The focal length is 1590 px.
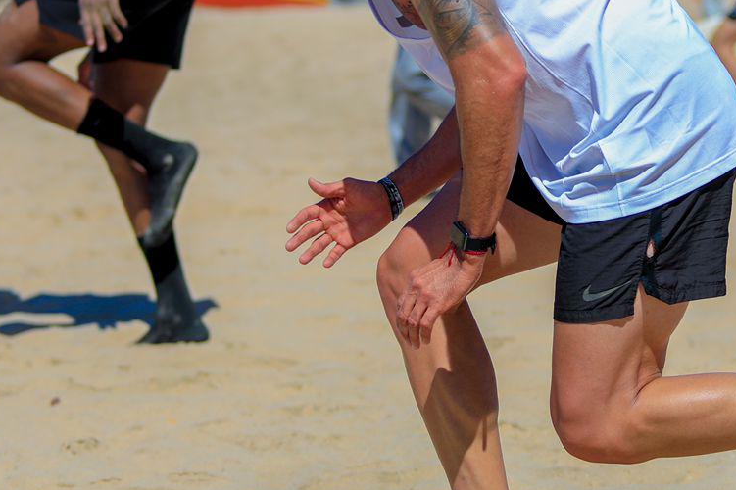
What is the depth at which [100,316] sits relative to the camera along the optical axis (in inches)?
229

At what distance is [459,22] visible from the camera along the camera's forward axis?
259 centimetres

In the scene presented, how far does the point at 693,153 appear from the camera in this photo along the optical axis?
2839 millimetres

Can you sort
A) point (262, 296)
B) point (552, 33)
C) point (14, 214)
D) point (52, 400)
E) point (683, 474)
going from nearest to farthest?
point (552, 33), point (683, 474), point (52, 400), point (262, 296), point (14, 214)

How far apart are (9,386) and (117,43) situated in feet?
3.63

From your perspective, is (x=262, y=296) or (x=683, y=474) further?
(x=262, y=296)

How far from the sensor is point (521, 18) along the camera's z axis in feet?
8.93

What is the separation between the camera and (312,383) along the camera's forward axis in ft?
15.7

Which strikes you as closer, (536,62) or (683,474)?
(536,62)

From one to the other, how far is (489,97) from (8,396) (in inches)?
101

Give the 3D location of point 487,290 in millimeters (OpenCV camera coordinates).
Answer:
(455, 173, 6034)

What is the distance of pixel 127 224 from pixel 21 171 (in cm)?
189

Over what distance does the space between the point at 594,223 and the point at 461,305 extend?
37cm

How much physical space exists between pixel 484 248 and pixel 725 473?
1.48m

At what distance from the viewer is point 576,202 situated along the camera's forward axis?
283cm

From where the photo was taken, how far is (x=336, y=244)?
3036mm

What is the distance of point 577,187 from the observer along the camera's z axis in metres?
2.83

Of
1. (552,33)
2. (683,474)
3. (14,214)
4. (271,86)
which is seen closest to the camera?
(552,33)

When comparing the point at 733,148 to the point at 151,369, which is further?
the point at 151,369

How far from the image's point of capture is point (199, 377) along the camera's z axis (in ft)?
16.1

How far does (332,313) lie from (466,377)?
2.63 metres

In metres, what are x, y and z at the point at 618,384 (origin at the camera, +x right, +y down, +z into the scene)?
(0.45, 0.25, 2.86)

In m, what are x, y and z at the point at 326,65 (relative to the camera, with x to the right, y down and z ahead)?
(-0.38, -1.65, 14.55)
